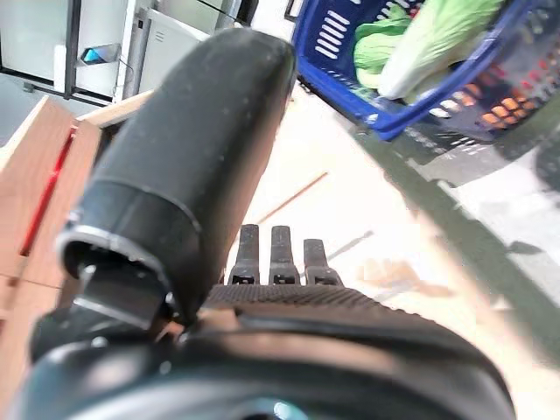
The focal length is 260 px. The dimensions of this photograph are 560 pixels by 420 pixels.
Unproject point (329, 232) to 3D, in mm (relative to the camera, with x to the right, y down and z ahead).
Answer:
(90, 27, 329)

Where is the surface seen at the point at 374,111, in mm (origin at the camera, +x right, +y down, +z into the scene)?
(184, -156, 414)

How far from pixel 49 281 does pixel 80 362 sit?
1.232 ft

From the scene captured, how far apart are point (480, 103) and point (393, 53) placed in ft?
0.58

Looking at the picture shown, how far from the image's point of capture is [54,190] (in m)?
0.42

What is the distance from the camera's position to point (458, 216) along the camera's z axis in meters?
0.57

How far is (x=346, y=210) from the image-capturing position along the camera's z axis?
1.042ft

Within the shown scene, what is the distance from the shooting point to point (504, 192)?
19.89 inches

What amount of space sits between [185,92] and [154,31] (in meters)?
1.64

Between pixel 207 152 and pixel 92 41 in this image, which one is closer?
pixel 207 152

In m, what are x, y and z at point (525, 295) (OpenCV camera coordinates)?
(0.473, 0.149, 0.458)

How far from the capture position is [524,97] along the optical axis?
42.7 centimetres

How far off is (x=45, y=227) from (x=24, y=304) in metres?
0.11

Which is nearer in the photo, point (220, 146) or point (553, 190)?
point (220, 146)

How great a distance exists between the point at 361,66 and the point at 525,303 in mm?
538

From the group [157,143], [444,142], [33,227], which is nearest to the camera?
[157,143]

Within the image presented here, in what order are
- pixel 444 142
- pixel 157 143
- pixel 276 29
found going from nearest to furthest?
pixel 157 143 → pixel 444 142 → pixel 276 29

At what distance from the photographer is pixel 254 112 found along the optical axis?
0.07 meters

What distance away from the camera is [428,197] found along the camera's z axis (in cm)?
62.3

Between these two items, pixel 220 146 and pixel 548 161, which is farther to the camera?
pixel 548 161

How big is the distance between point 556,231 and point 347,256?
41.7 cm

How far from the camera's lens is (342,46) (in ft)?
2.06

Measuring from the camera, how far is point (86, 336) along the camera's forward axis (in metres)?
0.05
